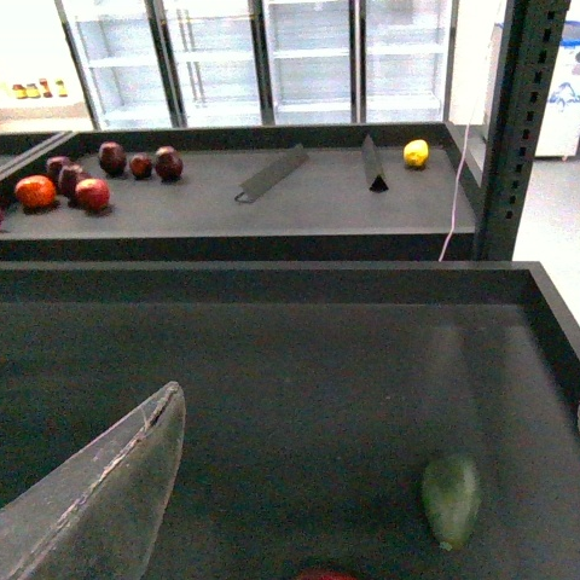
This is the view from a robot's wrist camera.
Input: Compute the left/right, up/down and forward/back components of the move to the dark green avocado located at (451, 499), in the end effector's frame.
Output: 3.8in right, 13.2in down, 9.0in forward
